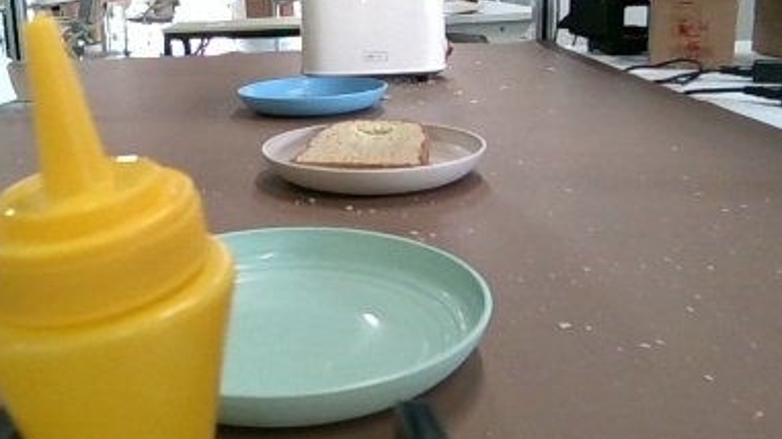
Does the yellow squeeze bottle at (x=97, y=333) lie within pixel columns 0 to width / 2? yes
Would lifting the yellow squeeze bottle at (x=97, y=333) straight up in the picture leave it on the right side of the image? no
